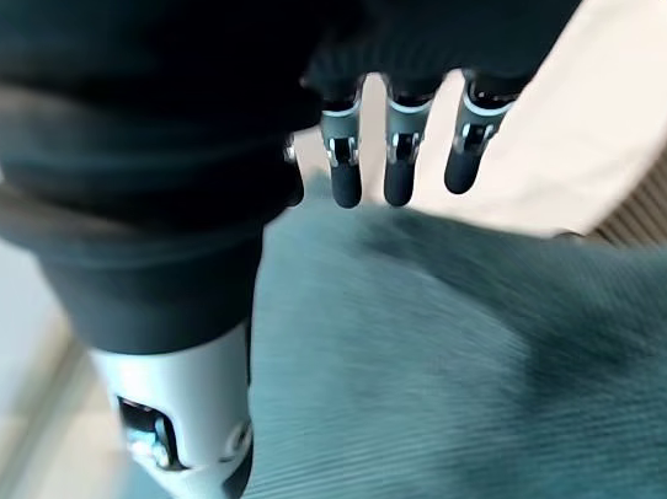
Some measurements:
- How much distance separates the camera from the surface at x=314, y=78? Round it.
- 7 cm
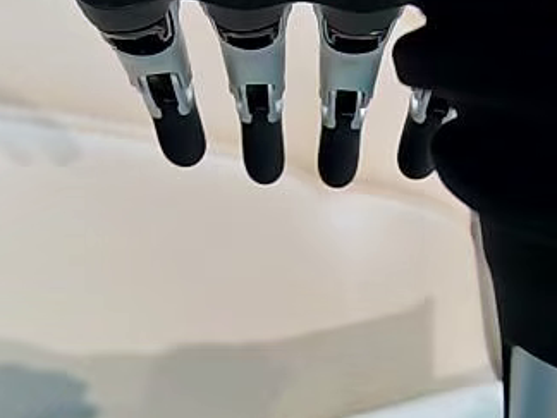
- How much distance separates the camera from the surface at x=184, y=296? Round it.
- 30 cm
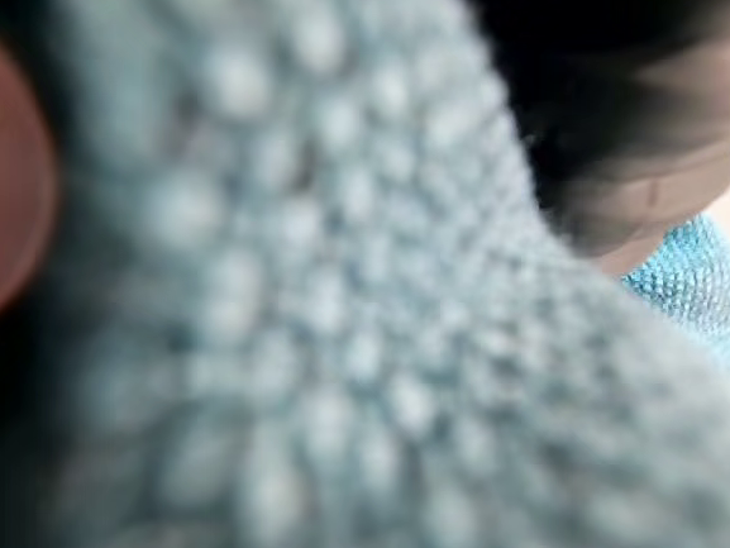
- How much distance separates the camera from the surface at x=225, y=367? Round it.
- 6 cm
